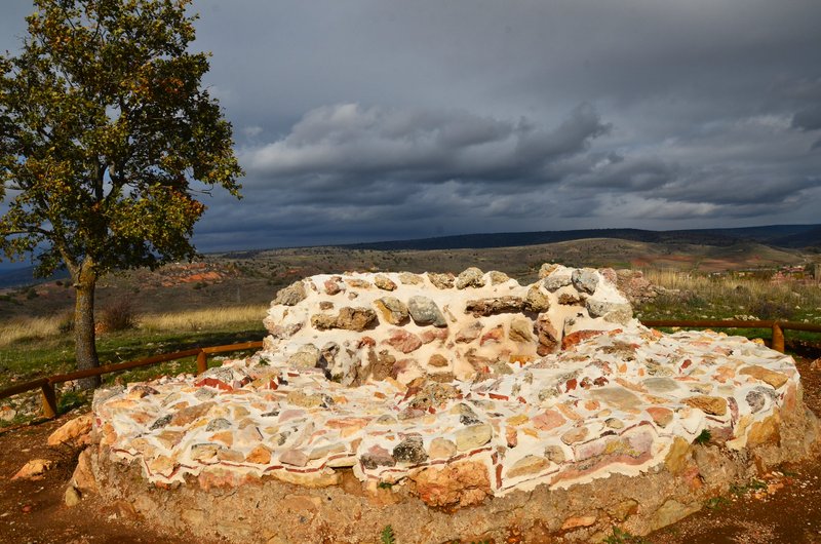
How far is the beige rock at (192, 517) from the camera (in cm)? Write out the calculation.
Edges: (181, 518), (206, 516)
Physical span ≈ 20.4 cm
Span in the image = sqrt((206 - 181)^2 + (518 - 516)^2) = 25 px
Focal length ≈ 510 px
Depth = focal length * physical span / span in the image = 510 * 20.4 / 25 = 416.2 cm
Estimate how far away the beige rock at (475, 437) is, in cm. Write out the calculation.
Edges: (455, 442), (492, 432)
Physical span ≈ 29.9 cm
Span in the image = sqrt((492 - 455)^2 + (442 - 432)^2) = 38 px
Depth = focal length * physical span / span in the image = 510 * 29.9 / 38 = 401.3 cm
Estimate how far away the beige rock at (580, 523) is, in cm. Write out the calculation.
Edges: (560, 527), (596, 520)
Physical span ≈ 27.8 cm
Span in the image = sqrt((596 - 560)^2 + (527 - 520)^2) = 37 px
Depth = focal length * physical span / span in the image = 510 * 27.8 / 37 = 383.2 cm
